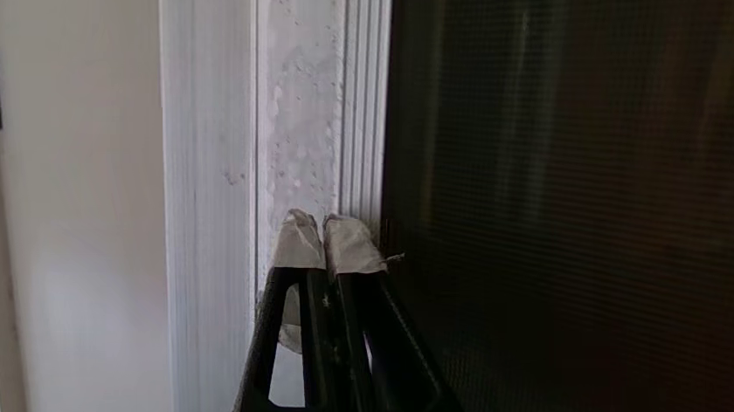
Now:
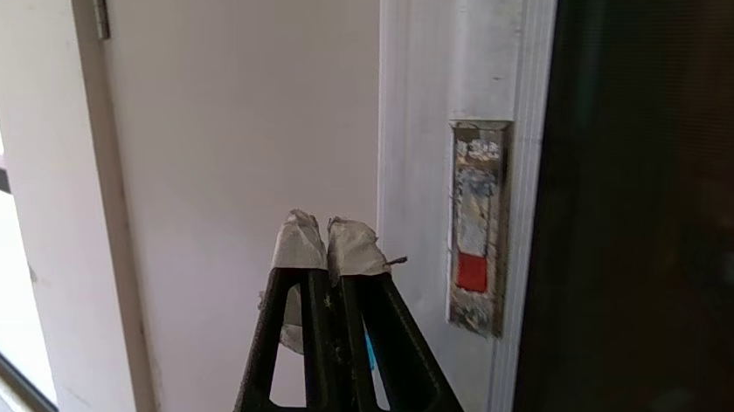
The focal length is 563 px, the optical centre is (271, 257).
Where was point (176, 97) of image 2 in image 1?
[44, 194]
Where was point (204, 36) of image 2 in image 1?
[71, 129]
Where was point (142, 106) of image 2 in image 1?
[11, 199]
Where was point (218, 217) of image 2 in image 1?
[92, 335]
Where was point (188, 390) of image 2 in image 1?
out of view
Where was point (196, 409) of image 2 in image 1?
out of view
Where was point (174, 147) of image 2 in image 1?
[45, 249]
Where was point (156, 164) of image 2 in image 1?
[27, 266]
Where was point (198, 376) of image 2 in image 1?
out of view
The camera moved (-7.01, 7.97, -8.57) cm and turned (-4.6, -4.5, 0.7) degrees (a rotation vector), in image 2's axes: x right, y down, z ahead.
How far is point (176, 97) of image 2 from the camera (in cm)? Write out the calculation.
In image 1: (44, 194)
Lens distortion: small
Without the rotation = (44, 194) rotated by (4.6, 4.5, -0.7) degrees = (91, 153)
Parallax in x = 91 - 176 = -85 px
Pixels from centre = 91 - 271 = -180 px
Depth = (focal length · move right - pixels from centre · move ahead) / parallax = (563 · (-7.01) - (-180) · (-8.57)) / (-85) = (-3946.63 - 1542.6) / (-85) = -5489.23 / (-85) = 64.6 cm
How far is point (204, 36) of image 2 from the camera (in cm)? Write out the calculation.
In image 1: (71, 129)
Lens distortion: small
Without the rotation = (71, 129) rotated by (4.6, 4.5, -0.7) degrees = (114, 86)
Parallax in x = 114 - 204 = -90 px
Pixels from centre = 114 - 271 = -157 px
Depth = (focal length · move right - pixels from centre · move ahead) / parallax = (563 · (-7.01) - (-157) · (-8.57)) / (-90) = (-3946.63 - 1345.49) / (-90) = -5292.12 / (-90) = 58.8 cm
